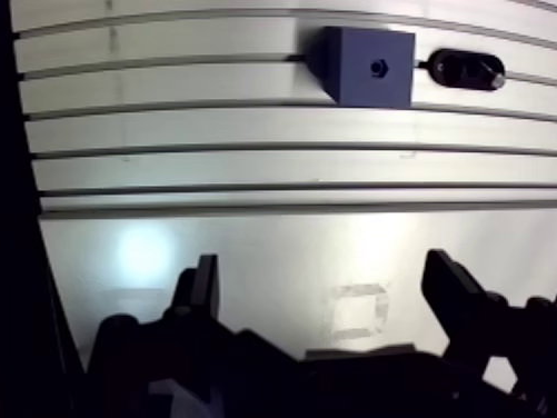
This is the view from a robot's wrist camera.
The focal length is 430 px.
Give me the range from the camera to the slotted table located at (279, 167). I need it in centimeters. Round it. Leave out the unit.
49
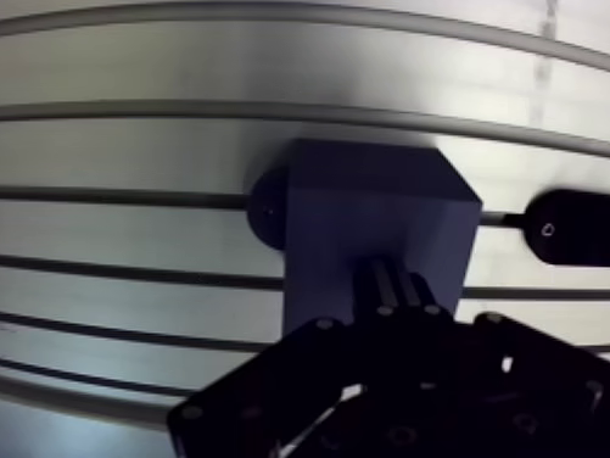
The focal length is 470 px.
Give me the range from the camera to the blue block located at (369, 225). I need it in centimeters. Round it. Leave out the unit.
18
